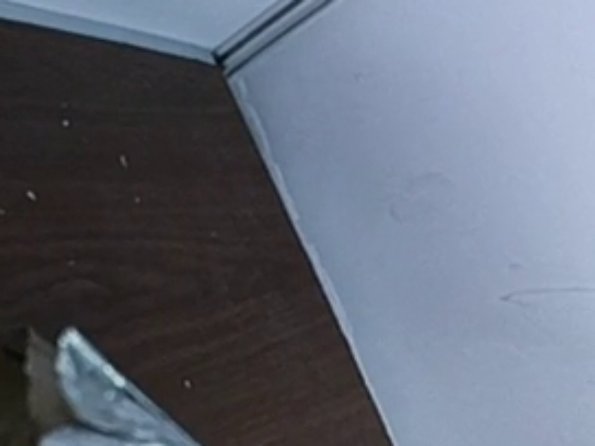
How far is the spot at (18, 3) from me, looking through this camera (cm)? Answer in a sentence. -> Along the camera's viewing axis, the spot at (18, 3) is 58.2 cm out.
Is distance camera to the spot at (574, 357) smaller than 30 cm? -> no
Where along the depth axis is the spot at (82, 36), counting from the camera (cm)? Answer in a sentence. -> The spot at (82, 36) has a depth from the camera of 62.5 cm.
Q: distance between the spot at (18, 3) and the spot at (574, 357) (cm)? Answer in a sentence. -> Going straight from the spot at (18, 3) to the spot at (574, 357) covers 60.9 cm.
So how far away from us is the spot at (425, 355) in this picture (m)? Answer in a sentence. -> The camera sees the spot at (425, 355) at a depth of 0.759 m.
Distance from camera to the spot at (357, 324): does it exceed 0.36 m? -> yes
